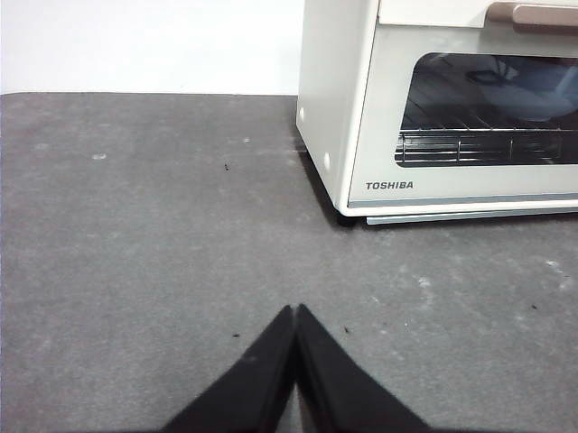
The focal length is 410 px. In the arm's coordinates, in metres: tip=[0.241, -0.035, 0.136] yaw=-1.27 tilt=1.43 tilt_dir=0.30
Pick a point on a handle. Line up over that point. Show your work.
Handle: pixel (536, 18)
Spot straight below the gripper: below the picture
Gap right in the picture ≈ 0.146 m
Gap up in the picture ≈ 0.189 m
Picture right, in the arm's axes = (cos(yaw), sin(yaw)) = (cos(-1.27), sin(-1.27)) = (0.296, -0.955)
Picture up, in the arm's axes = (-sin(yaw), cos(yaw)) = (0.955, 0.296)
Move = gap right × picture right + gap up × picture up = 0.146 × (0.296, -0.955) + 0.189 × (0.955, 0.296) = (0.224, -0.083) m
New position = tip + move = (0.241, -0.035) + (0.224, -0.083) = (0.465, -0.118) m
Length of the move = √(0.224² + (-0.083)²) = 0.239 m
Already lined up (within 0.02 m)? 0.239 ≥ 0.02, so no
